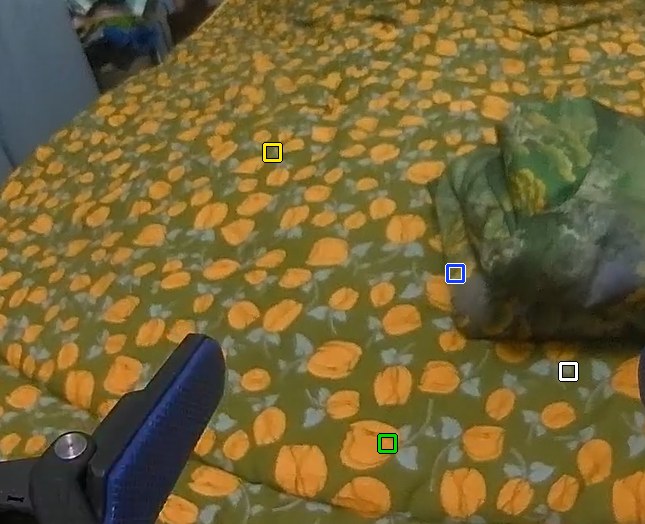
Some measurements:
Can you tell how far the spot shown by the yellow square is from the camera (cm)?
78 centimeters
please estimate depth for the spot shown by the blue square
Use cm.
48 centimeters
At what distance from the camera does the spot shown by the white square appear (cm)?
41 centimeters
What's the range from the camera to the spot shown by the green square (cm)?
41 centimeters
